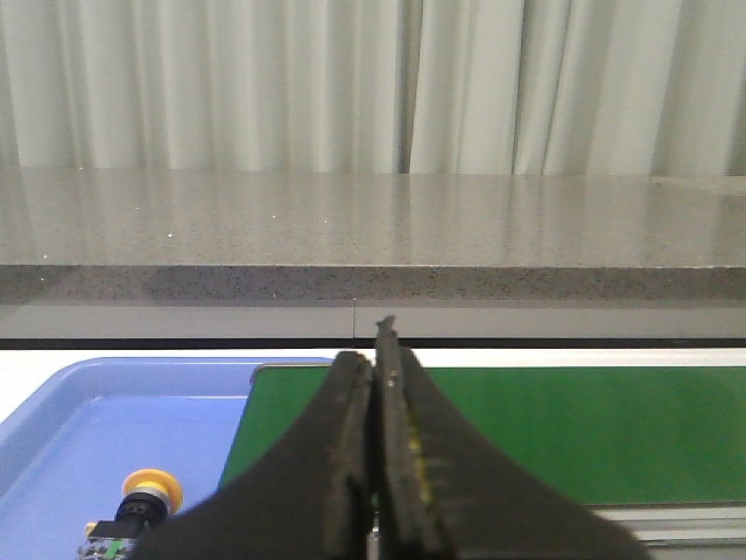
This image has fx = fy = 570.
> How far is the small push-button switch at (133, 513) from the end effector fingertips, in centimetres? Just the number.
28.2
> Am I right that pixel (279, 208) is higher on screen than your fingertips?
yes
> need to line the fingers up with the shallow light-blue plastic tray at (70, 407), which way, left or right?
left
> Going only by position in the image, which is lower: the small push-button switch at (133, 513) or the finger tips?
the small push-button switch at (133, 513)
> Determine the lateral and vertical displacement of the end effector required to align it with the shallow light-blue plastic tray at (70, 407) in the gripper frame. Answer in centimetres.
left: 24.2 / down: 20.8
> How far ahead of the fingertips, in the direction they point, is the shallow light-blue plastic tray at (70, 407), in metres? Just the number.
0.305
